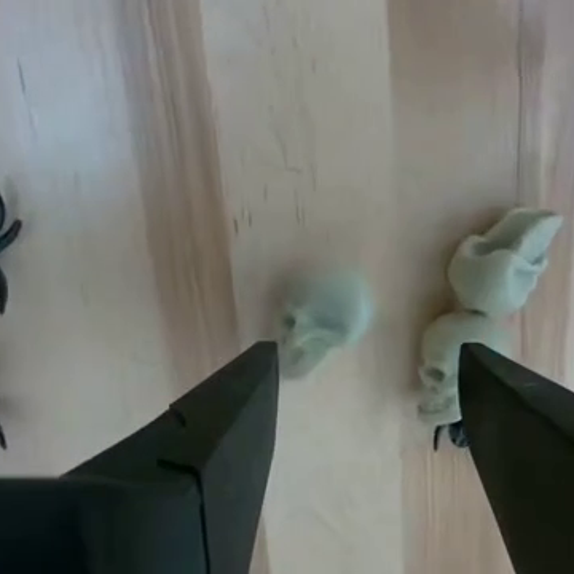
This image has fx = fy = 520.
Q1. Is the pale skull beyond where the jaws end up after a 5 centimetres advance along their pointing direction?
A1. no

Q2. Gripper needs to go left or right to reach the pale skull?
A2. left

